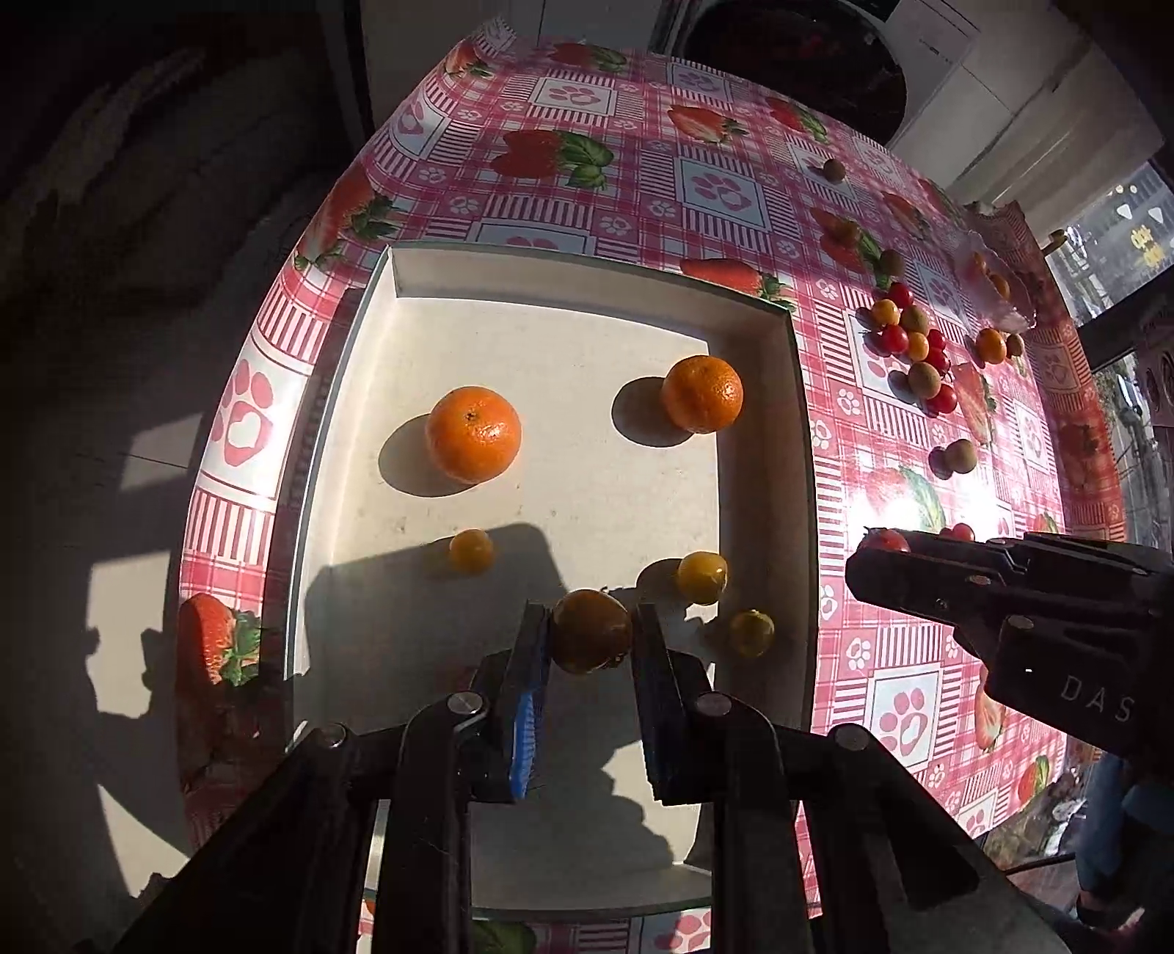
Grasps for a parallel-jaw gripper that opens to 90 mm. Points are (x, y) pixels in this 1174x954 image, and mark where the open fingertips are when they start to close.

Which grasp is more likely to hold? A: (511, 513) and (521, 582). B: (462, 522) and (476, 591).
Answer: B

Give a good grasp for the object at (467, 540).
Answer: [[435, 583], [511, 528]]

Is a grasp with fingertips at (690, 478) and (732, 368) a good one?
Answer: Yes

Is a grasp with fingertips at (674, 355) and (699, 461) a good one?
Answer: Yes

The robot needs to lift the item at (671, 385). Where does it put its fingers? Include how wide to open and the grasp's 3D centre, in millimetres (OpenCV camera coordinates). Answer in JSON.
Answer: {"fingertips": [[646, 365], [737, 447]], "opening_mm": 60, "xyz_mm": [50, -46, 215]}

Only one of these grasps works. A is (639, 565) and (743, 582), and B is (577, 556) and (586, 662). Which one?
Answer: A

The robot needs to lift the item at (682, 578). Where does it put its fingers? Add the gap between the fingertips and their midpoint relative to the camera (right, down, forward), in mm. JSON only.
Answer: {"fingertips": [[685, 531], [701, 629]], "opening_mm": 45, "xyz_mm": [46, 36, 198]}

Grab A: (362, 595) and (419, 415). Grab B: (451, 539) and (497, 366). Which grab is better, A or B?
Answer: B

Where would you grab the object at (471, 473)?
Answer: [[408, 462], [544, 434]]

